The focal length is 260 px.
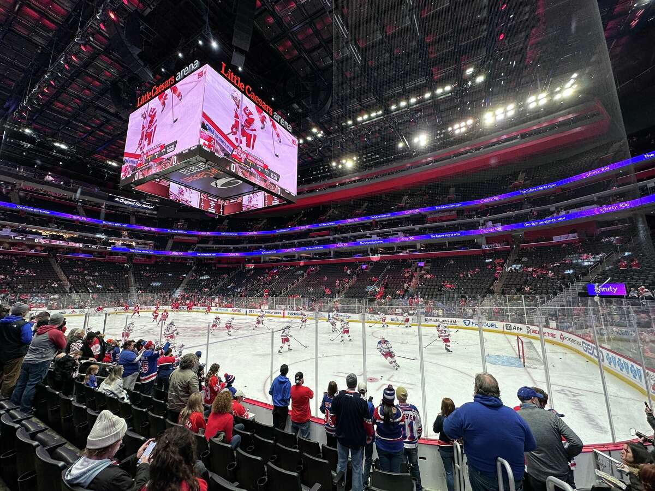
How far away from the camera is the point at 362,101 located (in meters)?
13.8

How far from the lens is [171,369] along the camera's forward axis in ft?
18.4

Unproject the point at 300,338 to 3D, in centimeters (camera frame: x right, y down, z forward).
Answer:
(-115, 396, 1102)

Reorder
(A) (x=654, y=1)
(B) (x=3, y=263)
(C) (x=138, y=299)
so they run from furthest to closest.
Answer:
(B) (x=3, y=263)
(C) (x=138, y=299)
(A) (x=654, y=1)

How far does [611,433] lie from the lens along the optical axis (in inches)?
158

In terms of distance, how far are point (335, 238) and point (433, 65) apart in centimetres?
2315

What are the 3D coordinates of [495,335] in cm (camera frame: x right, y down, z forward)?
(444, 237, 682)

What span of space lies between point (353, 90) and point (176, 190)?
9289 mm

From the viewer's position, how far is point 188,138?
6.93m

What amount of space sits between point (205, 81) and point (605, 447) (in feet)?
35.4

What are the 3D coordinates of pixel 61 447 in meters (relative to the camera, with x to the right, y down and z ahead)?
(-2.49, 1.89, 2.42)

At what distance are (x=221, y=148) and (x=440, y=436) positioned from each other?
7849mm

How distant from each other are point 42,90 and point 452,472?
1976 cm

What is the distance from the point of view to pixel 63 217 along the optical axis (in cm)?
3092

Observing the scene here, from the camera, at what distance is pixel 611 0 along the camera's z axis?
10.1 meters

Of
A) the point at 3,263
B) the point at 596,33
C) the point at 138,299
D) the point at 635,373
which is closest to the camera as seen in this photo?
the point at 635,373

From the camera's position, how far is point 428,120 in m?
15.3

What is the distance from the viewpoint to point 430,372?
7.20m

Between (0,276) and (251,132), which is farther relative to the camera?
(0,276)

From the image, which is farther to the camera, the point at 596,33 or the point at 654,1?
the point at 654,1

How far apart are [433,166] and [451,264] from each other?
8.94 metres

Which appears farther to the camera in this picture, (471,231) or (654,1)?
(471,231)

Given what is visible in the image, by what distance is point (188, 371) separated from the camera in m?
3.77
